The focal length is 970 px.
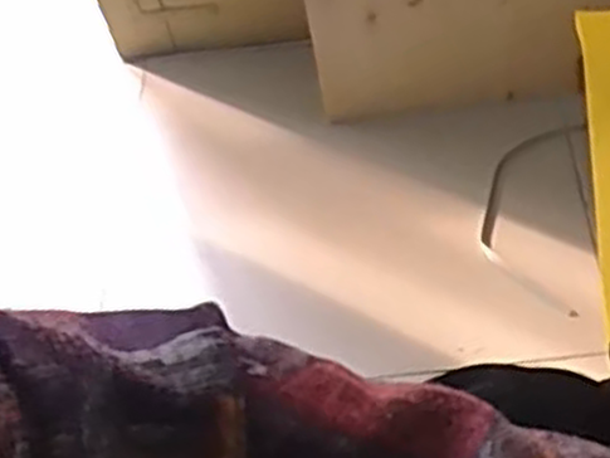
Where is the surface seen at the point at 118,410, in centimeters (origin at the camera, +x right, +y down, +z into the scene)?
(-5.1, 5.1, 28.4)

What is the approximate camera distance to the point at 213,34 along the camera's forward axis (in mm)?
1384

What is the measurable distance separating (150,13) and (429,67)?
0.39 m

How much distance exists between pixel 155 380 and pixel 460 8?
955mm

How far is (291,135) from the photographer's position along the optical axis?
1305 millimetres

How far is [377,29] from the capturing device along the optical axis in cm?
119.4

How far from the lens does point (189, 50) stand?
1400mm

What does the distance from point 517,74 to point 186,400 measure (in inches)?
40.89

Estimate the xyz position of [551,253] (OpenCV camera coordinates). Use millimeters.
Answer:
(289, 29, 1105)

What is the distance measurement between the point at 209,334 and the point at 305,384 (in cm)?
3.6

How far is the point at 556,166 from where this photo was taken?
118.7cm

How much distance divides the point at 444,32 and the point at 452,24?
16 mm

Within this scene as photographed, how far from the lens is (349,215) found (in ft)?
4.00

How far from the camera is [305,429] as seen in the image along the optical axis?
0.32 m

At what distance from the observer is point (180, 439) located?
0.960ft

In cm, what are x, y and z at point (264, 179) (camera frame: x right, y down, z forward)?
(-5.0, -6.6, 130.8)

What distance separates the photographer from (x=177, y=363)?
310 mm
